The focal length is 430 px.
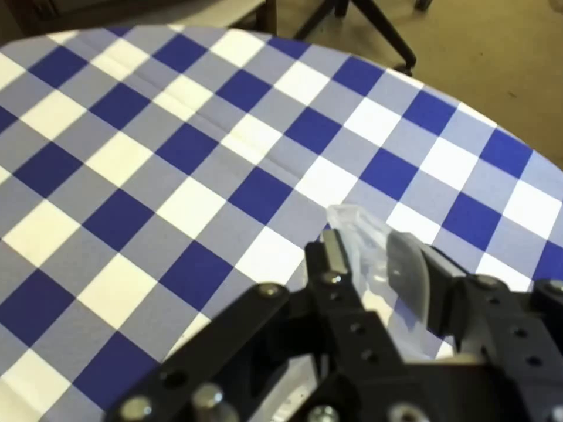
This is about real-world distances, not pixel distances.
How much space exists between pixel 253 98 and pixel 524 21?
1716mm

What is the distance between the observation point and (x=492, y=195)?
387 mm

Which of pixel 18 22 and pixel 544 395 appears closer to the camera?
pixel 544 395

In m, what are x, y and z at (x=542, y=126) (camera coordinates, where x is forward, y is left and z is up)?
(1.441, -0.880, 0.286)

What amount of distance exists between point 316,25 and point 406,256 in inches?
60.38

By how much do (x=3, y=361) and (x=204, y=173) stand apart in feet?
0.68

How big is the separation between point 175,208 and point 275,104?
14.6cm

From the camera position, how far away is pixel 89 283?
33.8cm

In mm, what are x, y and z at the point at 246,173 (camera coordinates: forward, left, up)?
(390, 32, 34)

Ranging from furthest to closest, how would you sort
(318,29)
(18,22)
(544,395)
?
(318,29) > (18,22) > (544,395)

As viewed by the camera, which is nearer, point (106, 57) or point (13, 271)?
point (13, 271)

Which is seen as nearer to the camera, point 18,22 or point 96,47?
point 96,47

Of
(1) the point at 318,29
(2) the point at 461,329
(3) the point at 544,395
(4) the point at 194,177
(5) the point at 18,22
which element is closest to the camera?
(3) the point at 544,395

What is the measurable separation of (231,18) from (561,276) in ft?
2.93

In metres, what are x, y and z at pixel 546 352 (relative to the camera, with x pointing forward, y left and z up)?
(0.089, -0.055, -0.030)

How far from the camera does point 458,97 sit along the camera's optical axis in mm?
1492

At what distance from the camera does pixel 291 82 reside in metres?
0.44

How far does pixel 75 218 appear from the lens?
363 mm

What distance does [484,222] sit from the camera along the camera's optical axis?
37.4cm

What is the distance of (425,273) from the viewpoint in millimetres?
138

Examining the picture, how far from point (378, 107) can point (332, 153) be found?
0.08m

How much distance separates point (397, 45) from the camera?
4.643 feet

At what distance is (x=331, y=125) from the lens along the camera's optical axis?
41.8 centimetres
